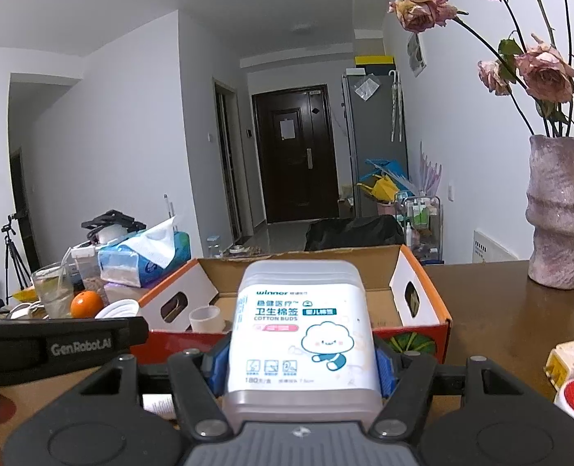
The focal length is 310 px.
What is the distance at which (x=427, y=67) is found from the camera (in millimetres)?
1690

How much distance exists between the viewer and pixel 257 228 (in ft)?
15.07

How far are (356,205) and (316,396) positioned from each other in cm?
306.1

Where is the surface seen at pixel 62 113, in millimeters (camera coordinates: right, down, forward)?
(-2695, -1528, 2743)

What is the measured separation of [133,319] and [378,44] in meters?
3.88

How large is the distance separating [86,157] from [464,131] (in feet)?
11.34

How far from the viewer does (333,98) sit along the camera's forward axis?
432.2cm

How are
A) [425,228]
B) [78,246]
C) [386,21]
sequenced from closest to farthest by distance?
[78,246] → [425,228] → [386,21]

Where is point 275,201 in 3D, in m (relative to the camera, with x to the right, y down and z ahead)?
(-0.177, -0.509, 4.853)

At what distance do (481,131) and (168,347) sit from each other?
142.6 cm

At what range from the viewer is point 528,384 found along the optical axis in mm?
194

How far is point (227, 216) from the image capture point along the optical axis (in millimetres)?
3549

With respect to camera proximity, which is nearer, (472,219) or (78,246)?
(78,246)

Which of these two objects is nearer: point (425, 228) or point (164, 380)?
point (164, 380)

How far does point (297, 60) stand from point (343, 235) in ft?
12.39

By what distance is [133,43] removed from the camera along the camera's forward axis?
96.20 inches

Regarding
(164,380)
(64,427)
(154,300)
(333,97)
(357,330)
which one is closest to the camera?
(64,427)

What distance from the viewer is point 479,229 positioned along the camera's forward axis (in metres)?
1.26

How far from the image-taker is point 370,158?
284.1 cm

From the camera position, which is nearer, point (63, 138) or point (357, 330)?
point (357, 330)

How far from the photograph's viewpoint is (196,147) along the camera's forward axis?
9.287 ft

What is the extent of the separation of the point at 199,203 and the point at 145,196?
0.56m

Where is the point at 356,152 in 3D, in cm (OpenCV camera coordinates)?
(66.4, -78.9, 284.8)
